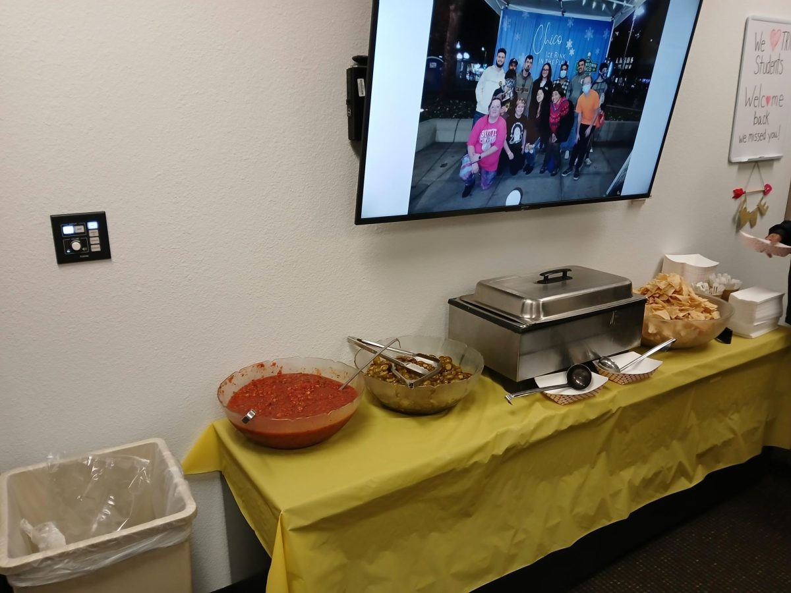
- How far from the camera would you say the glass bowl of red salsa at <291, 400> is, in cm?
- 190.0 cm
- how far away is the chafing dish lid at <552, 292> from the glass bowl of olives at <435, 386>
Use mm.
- 447 mm
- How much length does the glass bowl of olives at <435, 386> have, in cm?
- 29.2 cm
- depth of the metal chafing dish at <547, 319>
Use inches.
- 82.8 in
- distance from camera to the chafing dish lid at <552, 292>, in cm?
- 216.8 cm
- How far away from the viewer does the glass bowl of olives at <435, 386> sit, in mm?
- 1957 mm
